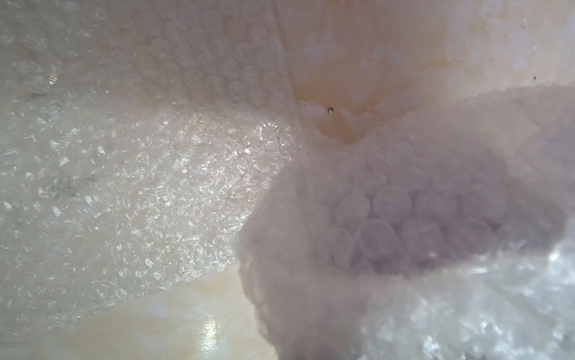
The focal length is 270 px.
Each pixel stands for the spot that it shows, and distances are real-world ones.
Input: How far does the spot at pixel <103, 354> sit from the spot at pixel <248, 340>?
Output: 3.9 inches.
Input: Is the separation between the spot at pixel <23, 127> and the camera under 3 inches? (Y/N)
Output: N.
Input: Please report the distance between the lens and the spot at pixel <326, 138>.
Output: 6.4 inches.
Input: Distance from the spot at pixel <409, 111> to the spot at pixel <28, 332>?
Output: 10.8 inches.
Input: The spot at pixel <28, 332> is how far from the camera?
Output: 7.8 inches.
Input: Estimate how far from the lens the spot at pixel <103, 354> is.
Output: 8.4 inches.
